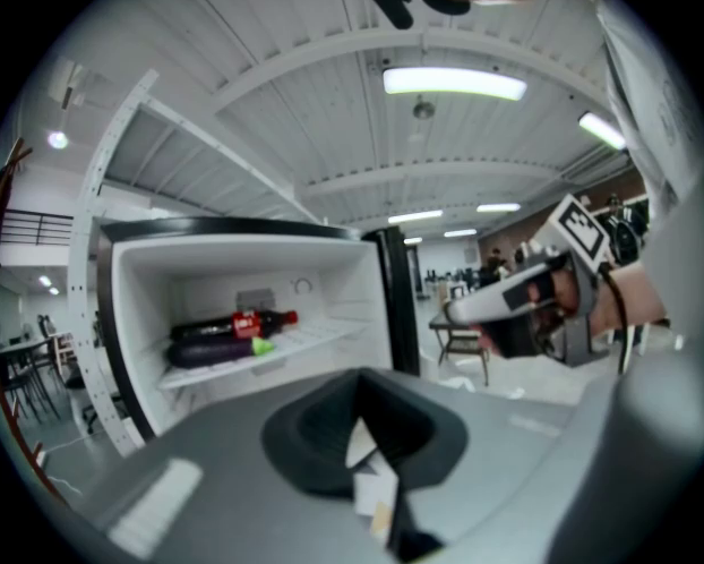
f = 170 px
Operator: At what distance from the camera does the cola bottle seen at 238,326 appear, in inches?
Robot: It's 10.4 in away.
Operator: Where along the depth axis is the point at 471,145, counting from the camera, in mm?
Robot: The point at 471,145 sits about 1714 mm away.
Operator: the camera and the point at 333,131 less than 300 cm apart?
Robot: Yes.
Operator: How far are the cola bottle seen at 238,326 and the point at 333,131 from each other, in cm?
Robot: That's roughly 218.9 cm.
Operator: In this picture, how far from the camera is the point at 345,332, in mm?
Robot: Around 298 mm.
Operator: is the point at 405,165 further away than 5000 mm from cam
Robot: No.
